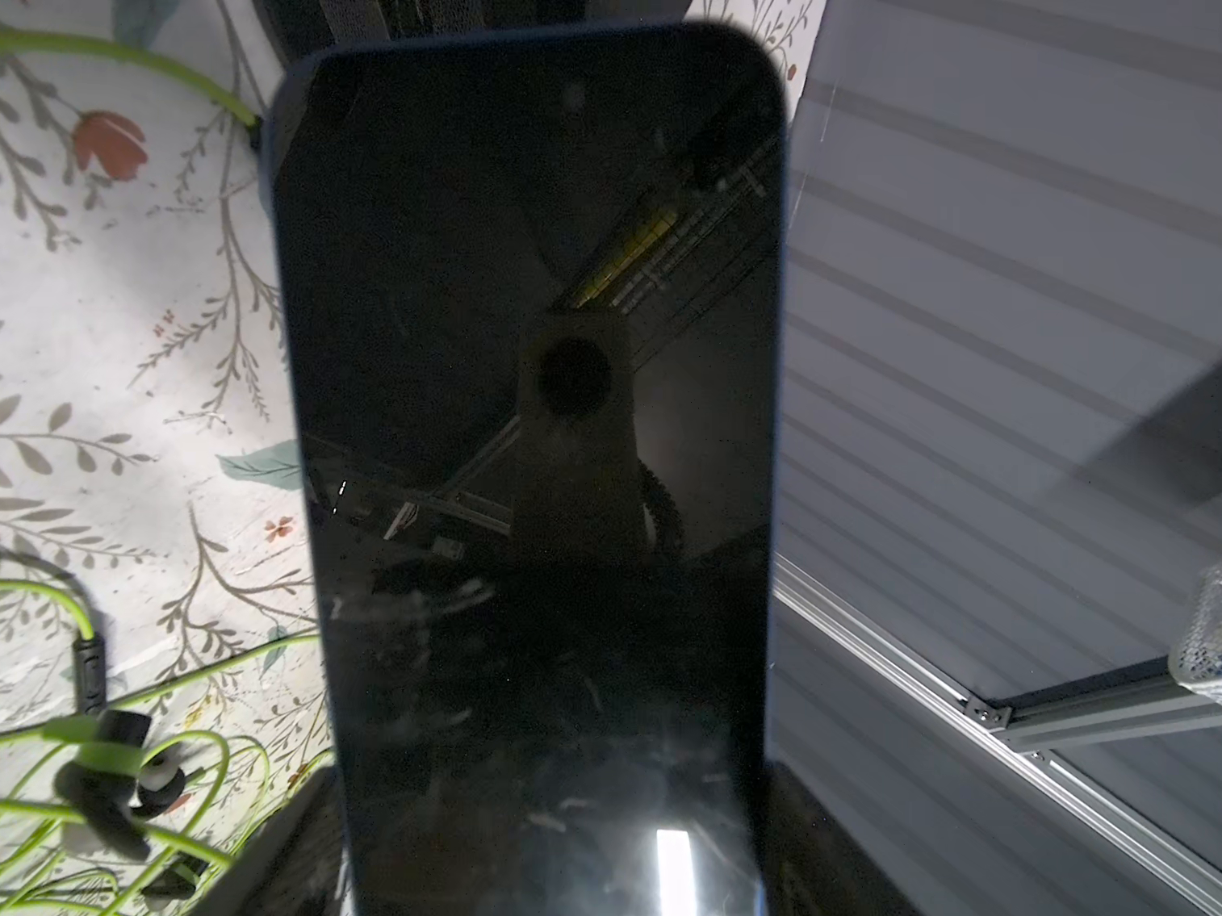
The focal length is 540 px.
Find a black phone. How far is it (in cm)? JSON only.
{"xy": [559, 475], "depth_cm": 7.4}
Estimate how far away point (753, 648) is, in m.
0.077
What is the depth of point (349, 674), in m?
0.081
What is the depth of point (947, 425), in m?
0.458
